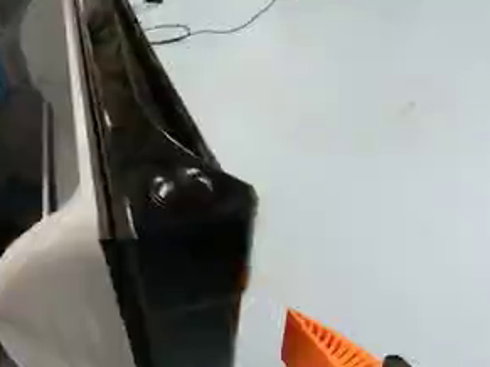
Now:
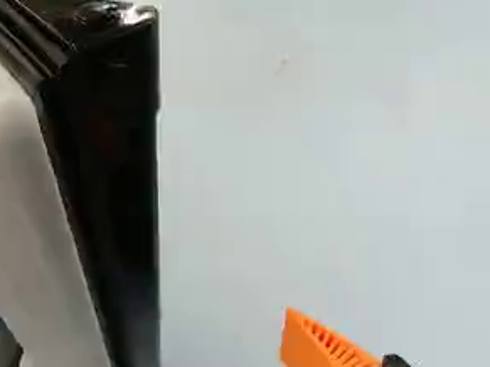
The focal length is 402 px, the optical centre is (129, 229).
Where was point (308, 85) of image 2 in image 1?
[440, 130]
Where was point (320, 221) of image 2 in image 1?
[459, 282]
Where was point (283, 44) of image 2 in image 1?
[409, 86]
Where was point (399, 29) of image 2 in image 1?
out of view
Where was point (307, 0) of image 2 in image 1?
[435, 41]
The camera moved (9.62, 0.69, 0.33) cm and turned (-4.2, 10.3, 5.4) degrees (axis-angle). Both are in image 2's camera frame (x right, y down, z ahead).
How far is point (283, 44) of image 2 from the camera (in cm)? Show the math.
In image 1: (409, 86)
Lens distortion: small
With the camera's turn undone = (409, 86) rotated by (4.2, -10.3, -5.4) degrees = (305, 47)
Parallax in x = 305 − 283 = 22 px
Pixels from centre = 305 − 129 = 176 px
Depth = (focal length × move right − pixels from centre × move ahead) ÷ parallax = (402 × 9.62 − 176 × 0.33) ÷ 22 = (3867.24 − 58.08) ÷ 22 = 3809.16 ÷ 22 = 173.1 cm
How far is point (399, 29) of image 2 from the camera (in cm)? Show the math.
In image 1: out of view, so can't triangulate
Depth ≈ 173.8 cm
